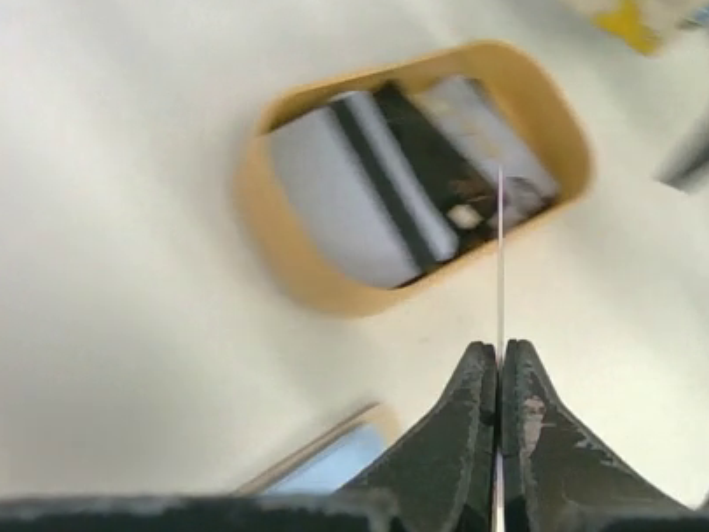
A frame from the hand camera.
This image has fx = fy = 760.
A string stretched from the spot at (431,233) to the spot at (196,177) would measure 105mm.
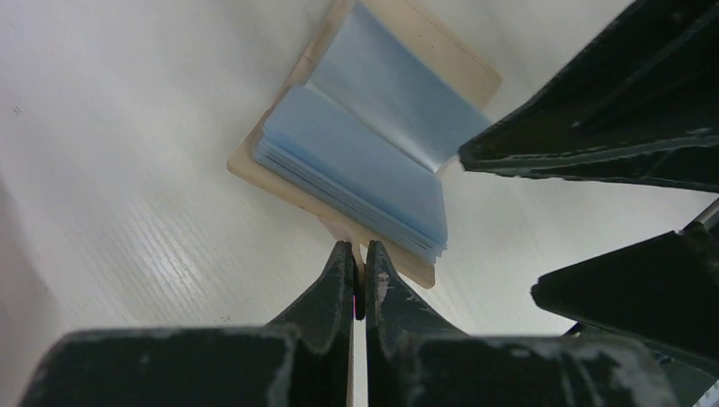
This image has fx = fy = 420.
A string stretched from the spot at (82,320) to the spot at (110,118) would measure 99mm.
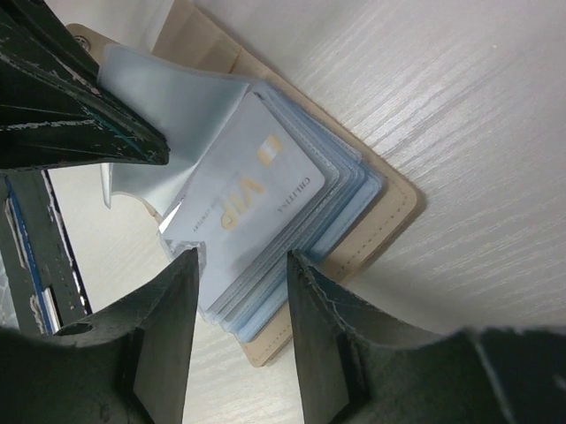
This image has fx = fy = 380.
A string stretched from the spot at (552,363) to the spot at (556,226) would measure 99mm.
